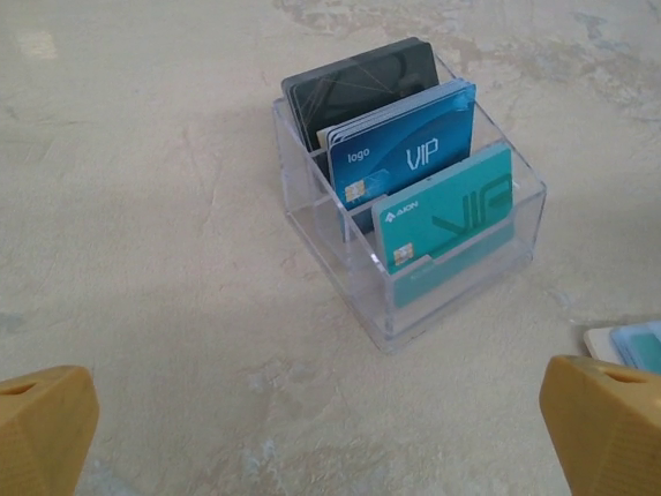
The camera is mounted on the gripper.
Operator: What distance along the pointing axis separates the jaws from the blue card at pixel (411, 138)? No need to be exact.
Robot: 0.15 meters.
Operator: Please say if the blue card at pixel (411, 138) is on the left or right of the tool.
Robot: Looks like right.
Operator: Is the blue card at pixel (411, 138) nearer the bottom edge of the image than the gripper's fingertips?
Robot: No.
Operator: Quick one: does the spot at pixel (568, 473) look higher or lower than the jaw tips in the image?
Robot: The spot at pixel (568, 473) is lower in the image.
